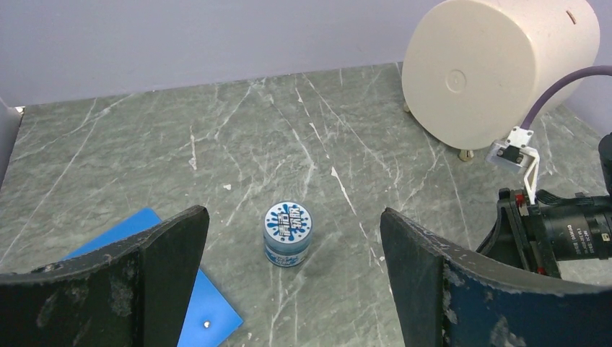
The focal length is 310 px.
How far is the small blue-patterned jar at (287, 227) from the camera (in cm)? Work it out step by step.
Physical span ≈ 8.7 cm
Opposite edges: (286, 267), (289, 202)
Span in pixels = √((289 - 286)² + (267 - 202)²) = 65 px
Distance from the camera = focal length × physical span / span in pixels = 310 × 8.7 / 65 = 41.5 cm
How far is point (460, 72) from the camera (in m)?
0.490
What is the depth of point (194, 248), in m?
0.132
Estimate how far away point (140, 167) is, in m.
0.505
